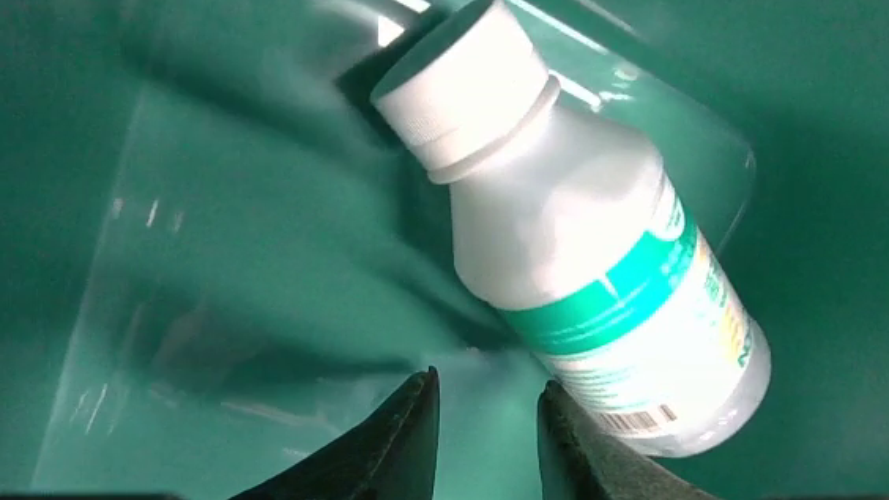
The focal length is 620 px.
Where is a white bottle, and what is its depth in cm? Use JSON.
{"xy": [576, 237], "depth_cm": 10.5}
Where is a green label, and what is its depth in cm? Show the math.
Location: (593, 316)
Edge pixels: (530, 345), (697, 238)
Span in the image = sqrt((697 - 530)^2 + (345 - 238)^2) = 198 px
Actual span ≈ 3.8 cm
Depth = focal length * actual span / span in the image = 620 * 3.8 / 198 = 11.9 cm
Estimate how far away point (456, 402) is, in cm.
16.7
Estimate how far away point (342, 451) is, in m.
0.095
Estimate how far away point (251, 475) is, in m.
0.161
